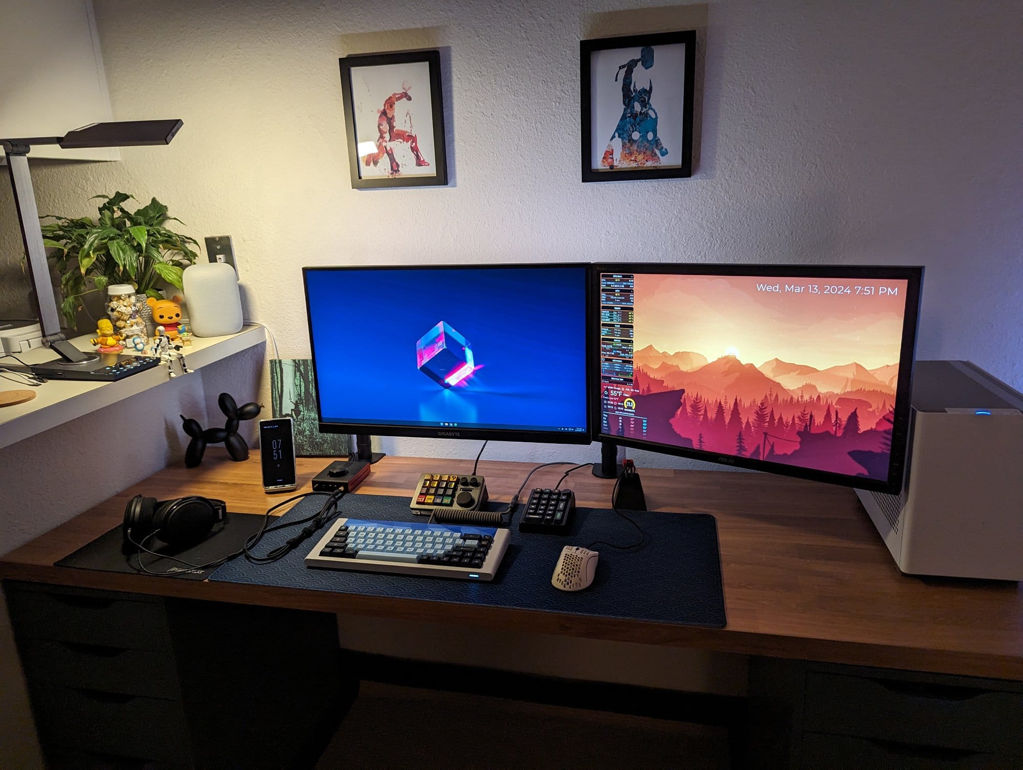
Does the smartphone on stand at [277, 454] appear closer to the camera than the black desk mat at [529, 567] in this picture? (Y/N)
N.
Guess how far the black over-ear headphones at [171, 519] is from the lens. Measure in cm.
About 177.4cm.
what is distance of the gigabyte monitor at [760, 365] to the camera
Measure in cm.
That's 167.4cm.
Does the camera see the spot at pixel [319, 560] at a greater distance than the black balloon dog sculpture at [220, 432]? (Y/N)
N.
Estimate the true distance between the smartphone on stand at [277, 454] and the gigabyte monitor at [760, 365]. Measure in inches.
The distance is about 38.7in.
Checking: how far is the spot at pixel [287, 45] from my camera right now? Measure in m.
Close to 2.025m.
